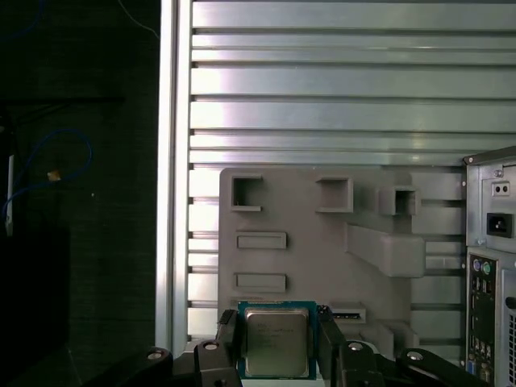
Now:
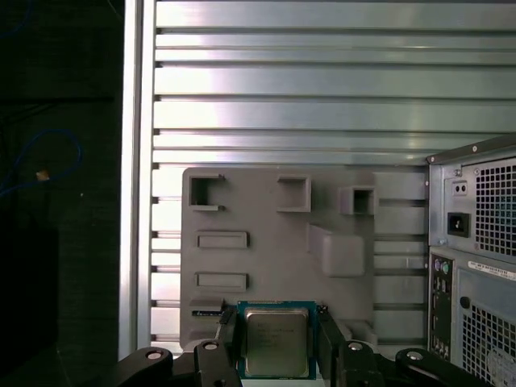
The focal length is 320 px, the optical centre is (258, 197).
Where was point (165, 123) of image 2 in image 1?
[201, 124]
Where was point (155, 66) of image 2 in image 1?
[191, 66]
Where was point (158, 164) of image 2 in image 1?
[193, 165]
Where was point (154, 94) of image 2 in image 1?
[190, 95]
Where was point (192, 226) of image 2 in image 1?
[230, 227]
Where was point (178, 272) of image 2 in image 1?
[215, 272]
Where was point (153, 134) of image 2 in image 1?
[190, 134]
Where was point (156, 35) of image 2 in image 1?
[192, 35]
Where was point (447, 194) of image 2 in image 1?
[485, 195]
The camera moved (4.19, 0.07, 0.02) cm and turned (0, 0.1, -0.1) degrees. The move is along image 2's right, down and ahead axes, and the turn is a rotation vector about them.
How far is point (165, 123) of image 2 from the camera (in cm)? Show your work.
Match in image 1: (201, 124)
Lens distortion: small
Corrected for the turn = (201, 124) rotated by (0, -0.1, 0.1) degrees = (201, 124)
Parallax in x = 201 - 165 = 36 px
Pixels from centre = 201 - 258 = -57 px
Depth = (focal length * move right - pixels from centre * move ahead) / parallax = (320 * 4.19 - (-57) * 0.02) / 36 = (1340.8 - (-1.14)) / 36 = 1341.94 / 36 = 37.3 cm
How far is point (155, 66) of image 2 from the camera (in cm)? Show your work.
Match in image 1: (191, 66)
Lens distortion: small
Corrected for the turn = (191, 66) rotated by (0, -0.1, 0.1) degrees = (191, 66)
Parallax in x = 191 - 155 = 36 px
Pixels from centre = 191 - 258 = -67 px
Depth = (focal length * move right - pixels from centre * move ahead) / parallax = (320 * 4.19 - (-67) * 0.02) / 36 = (1340.8 - (-1.34)) / 36 = 1342.14 / 36 = 37.3 cm
